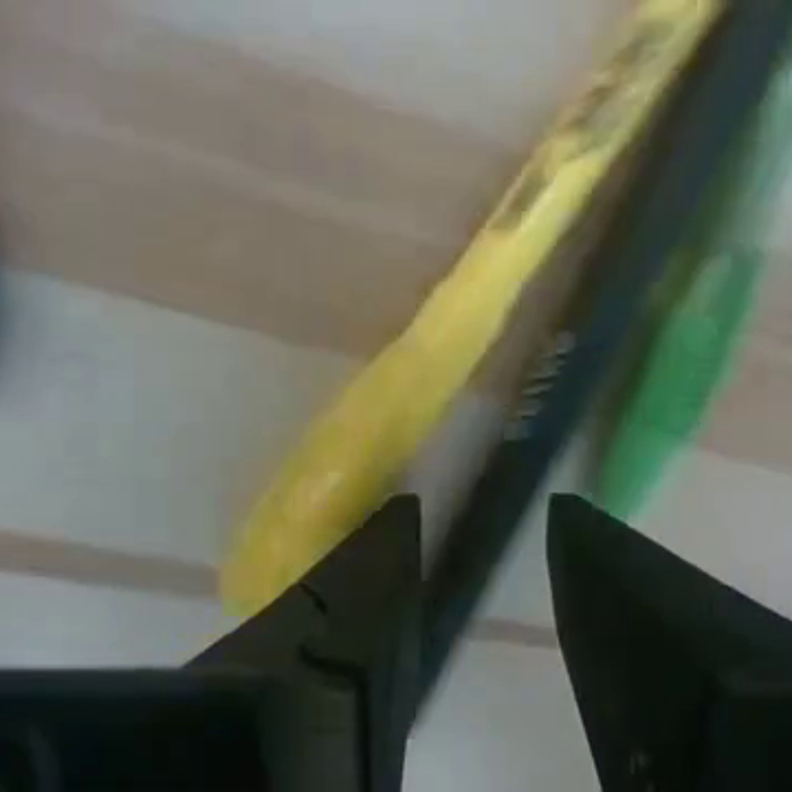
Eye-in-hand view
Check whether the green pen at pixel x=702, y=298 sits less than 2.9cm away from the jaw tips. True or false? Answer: False.
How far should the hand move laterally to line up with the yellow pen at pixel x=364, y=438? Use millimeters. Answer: 18mm left.
